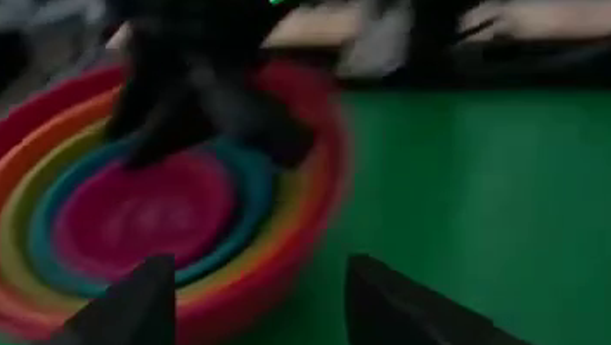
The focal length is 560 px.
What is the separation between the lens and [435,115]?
49.7cm

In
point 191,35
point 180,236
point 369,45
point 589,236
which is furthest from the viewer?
point 369,45

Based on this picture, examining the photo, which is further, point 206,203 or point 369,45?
point 369,45

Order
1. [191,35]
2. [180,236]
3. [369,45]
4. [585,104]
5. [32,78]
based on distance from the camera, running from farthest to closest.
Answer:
[32,78], [369,45], [585,104], [180,236], [191,35]

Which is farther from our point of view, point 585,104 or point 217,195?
point 585,104

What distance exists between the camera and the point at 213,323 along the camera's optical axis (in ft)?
0.851

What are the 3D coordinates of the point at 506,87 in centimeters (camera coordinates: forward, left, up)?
(51.8, -17.1, 7.3)

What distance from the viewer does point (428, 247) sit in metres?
0.384

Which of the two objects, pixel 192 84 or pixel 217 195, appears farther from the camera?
pixel 217 195

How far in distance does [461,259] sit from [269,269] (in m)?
0.167

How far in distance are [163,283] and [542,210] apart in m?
0.360

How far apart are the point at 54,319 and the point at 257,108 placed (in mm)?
133

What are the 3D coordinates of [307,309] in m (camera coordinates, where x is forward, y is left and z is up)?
(0.353, 0.000, -0.085)

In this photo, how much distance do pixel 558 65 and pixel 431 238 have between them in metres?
0.218

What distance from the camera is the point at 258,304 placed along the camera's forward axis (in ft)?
0.895

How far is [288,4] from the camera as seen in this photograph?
11.21 inches

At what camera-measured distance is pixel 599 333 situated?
327 millimetres

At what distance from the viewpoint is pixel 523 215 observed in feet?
1.312

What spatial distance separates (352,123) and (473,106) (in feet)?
0.332

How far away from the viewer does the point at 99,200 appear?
1.137 feet

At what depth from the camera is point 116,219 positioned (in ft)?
1.111

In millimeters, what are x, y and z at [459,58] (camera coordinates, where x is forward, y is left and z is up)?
(526, -134, 101)

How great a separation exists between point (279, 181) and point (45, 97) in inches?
7.33
